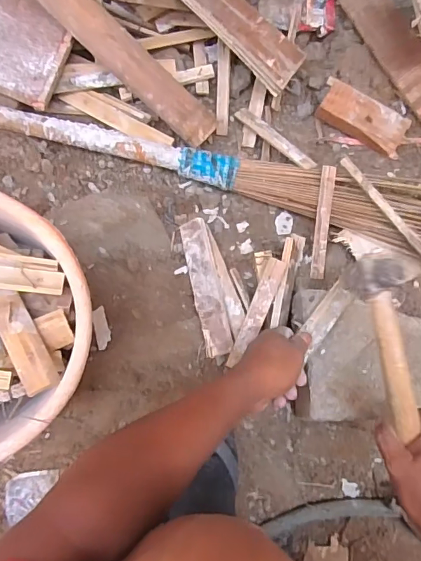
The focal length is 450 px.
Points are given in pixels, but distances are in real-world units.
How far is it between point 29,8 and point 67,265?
0.48 metres

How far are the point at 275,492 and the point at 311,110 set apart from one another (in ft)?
1.96

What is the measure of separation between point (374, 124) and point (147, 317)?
46.8 centimetres

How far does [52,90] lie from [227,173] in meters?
0.30

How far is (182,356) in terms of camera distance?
2.131ft

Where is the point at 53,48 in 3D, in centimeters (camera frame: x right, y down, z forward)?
(-23.7, -35.1, 68.2)

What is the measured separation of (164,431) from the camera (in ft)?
1.20

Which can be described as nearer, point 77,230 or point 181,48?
point 77,230

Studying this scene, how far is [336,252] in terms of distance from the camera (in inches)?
27.41

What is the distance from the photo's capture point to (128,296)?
2.158ft

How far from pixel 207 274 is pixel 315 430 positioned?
0.897 ft

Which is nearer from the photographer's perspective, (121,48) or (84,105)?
(121,48)

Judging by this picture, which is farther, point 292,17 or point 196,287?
point 292,17

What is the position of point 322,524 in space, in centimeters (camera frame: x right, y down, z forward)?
(16.2, 35.4, 66.6)

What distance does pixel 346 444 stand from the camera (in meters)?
0.67

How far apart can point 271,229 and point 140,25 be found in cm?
39.3

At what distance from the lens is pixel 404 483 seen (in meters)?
0.44

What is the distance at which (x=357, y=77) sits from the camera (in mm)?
782

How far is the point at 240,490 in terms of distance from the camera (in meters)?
0.65

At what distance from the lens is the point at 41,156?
71.8 cm

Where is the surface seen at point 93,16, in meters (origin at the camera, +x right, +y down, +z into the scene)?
(-0.160, -0.361, 0.616)
